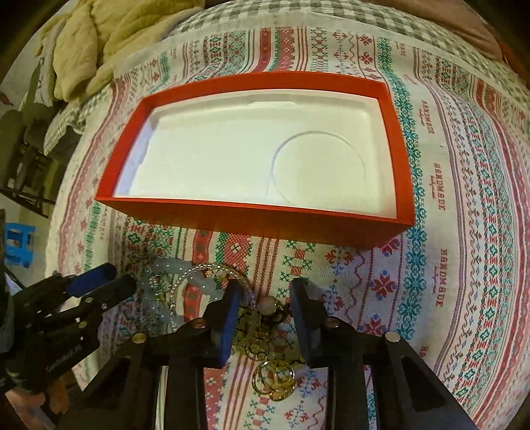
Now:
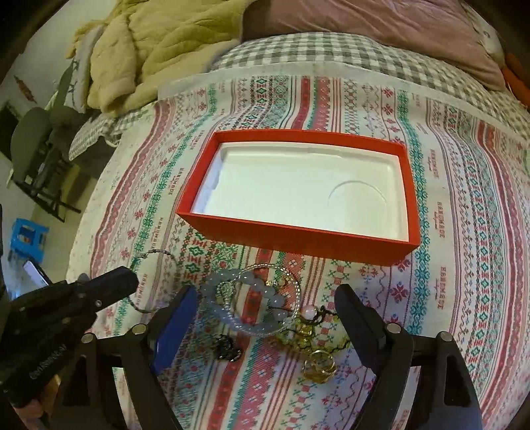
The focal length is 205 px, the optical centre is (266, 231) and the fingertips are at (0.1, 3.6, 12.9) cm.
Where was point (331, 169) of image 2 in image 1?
[283, 118]
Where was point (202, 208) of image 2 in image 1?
[127, 189]
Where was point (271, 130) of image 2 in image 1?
[206, 81]
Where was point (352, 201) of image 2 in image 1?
[314, 159]
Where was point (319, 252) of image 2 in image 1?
[270, 232]
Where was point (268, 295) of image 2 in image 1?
[208, 290]
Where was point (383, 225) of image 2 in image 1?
[359, 192]
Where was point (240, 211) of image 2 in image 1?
[170, 188]
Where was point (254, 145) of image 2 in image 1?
[188, 103]
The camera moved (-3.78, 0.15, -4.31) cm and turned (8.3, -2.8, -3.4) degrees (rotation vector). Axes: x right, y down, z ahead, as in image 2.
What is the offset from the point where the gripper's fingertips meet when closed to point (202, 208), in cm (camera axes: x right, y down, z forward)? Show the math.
Match in image 1: (127, 189)
Lens distortion: too large to triangulate
Depth by eye ~ 17.4 cm
Right of the camera ~ -5.7 cm
Down from the camera ~ -2.1 cm
From the fingertips = (right, down, depth) - fingertips = (-5.7, -2.1, 17.4) - (0.1, 3.6, 12.9) = (-5.8, -5.7, 4.5) cm
Between the fingers? no
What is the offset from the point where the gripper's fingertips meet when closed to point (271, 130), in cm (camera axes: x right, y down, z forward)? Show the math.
Match in image 1: (206, 81)
Lens distortion: too large to triangulate
Depth by eye ~ 17.0 cm
Right of the camera ~ 0.4 cm
Down from the camera ~ -9.2 cm
From the fingertips = (right, down, depth) - fingertips = (0.4, -9.2, 17.0) - (0.1, 3.6, 12.9) = (0.3, -12.8, 4.1) cm
Between the fingers? no
